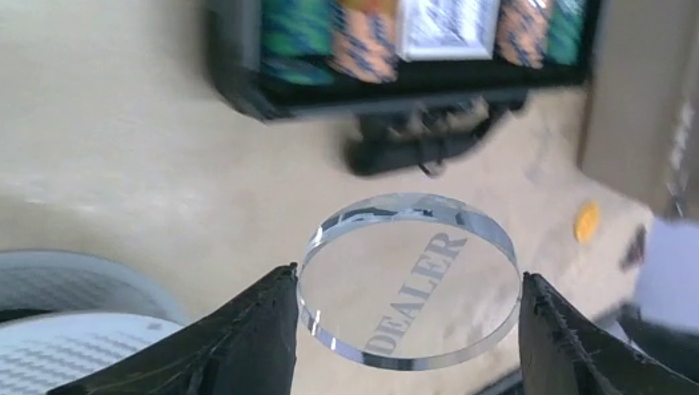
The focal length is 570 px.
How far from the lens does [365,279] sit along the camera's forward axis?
14.5 centimetres

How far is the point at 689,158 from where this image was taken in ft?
1.566

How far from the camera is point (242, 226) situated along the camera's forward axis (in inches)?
14.00

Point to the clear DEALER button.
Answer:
(410,262)

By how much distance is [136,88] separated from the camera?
11.47 inches

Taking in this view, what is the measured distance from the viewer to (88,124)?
0.285m

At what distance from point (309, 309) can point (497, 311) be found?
48 mm

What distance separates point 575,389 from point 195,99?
0.268m

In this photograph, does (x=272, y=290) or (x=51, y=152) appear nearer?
(x=272, y=290)

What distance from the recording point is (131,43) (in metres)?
0.283

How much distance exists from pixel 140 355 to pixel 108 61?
0.218 meters

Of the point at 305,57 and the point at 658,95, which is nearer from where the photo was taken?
the point at 305,57

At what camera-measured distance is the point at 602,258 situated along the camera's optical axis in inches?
28.13

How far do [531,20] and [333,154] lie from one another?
6.73 inches

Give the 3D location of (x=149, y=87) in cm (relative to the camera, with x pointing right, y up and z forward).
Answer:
(-9.5, 5.4, 29.5)

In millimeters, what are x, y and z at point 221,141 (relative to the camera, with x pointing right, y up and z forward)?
(-68, 31, 328)

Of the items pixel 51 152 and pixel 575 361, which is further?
pixel 51 152

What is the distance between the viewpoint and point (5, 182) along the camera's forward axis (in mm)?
273
